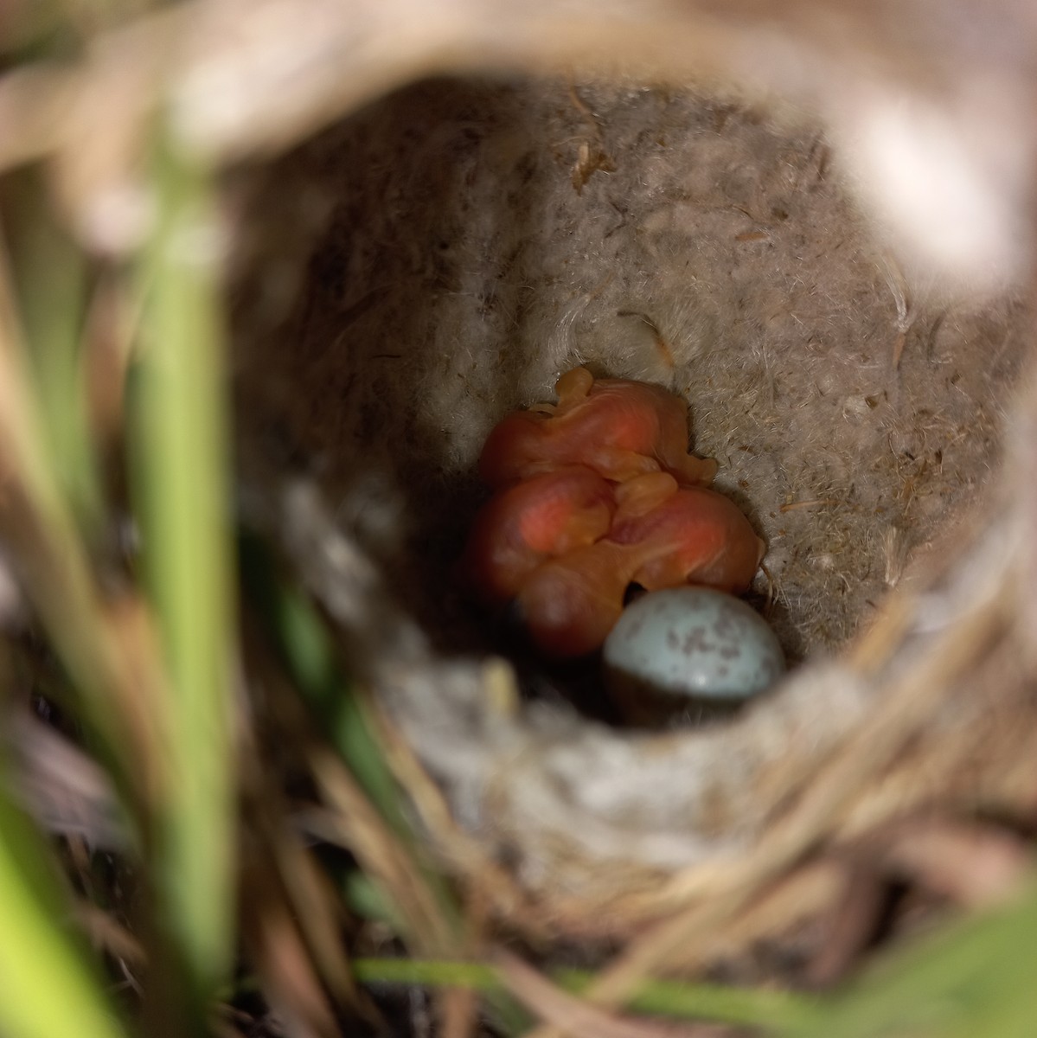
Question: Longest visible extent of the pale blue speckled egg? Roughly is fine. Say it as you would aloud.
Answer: two centimetres

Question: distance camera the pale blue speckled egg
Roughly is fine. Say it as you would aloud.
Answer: fifteen centimetres

